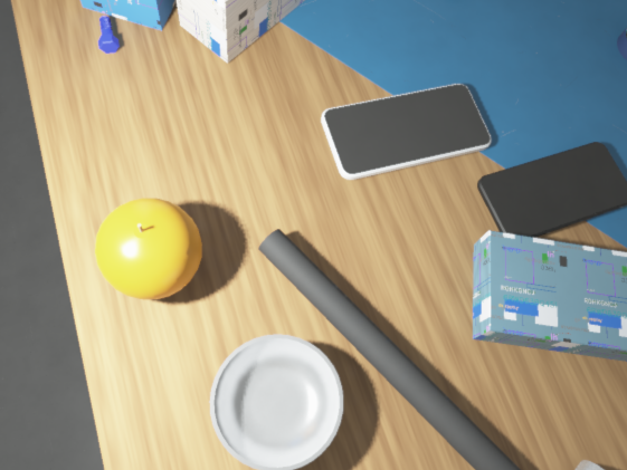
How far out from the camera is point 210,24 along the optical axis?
49.9 centimetres

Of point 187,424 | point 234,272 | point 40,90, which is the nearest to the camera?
point 187,424

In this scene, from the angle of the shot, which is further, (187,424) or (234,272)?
(234,272)

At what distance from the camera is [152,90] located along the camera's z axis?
51.1 cm

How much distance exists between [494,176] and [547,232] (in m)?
0.069

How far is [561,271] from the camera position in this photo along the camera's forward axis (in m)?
0.451

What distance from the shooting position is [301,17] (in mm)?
562

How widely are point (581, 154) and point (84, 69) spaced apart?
476mm

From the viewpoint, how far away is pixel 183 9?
513 millimetres

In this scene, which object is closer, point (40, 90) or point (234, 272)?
point (234, 272)

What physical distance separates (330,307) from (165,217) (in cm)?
14.2

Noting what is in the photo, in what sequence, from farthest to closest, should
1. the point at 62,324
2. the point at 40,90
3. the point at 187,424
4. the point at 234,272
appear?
the point at 62,324
the point at 40,90
the point at 234,272
the point at 187,424

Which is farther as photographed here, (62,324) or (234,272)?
(62,324)

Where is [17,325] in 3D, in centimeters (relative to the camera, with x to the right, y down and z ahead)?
(-65.8, 20.2, 122.1)

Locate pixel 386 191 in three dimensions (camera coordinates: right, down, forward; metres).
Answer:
(0.066, -0.039, 0.500)

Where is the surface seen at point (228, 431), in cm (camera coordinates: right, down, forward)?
(-6.1, 14.2, 39.3)

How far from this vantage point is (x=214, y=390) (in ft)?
1.273

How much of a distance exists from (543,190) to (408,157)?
0.427 feet

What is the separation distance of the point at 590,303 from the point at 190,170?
1.163 ft

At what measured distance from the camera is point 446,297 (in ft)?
1.536

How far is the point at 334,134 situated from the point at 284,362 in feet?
0.694

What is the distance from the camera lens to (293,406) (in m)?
0.416

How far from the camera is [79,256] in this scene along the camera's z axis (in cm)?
44.5
